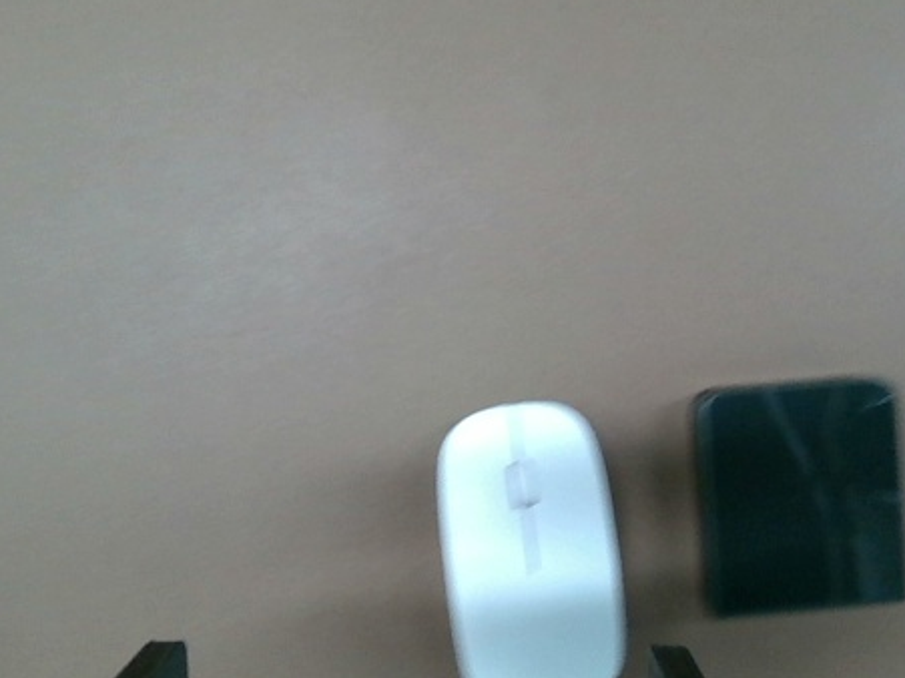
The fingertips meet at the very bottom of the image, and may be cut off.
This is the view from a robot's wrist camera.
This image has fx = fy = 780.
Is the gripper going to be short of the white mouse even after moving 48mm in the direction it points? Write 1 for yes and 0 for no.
1

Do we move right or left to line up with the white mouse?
right

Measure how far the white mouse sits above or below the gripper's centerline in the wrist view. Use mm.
up 4

